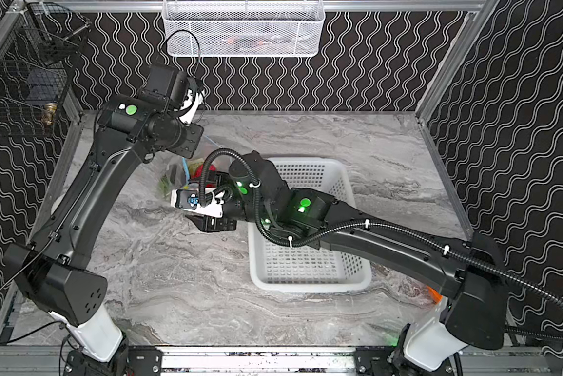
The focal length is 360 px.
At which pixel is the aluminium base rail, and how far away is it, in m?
(185, 372), 0.762 m
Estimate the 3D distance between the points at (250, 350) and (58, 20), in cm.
97.3
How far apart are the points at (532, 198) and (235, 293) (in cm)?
69.8
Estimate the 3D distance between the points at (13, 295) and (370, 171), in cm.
101.4
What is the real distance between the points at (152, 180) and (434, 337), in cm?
76.8
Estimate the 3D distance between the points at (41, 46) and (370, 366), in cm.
108.5
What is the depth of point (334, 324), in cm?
81.9
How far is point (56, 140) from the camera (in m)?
1.162
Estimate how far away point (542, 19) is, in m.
0.784
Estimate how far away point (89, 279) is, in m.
0.461
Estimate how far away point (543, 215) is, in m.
0.765
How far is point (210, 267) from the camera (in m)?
0.899
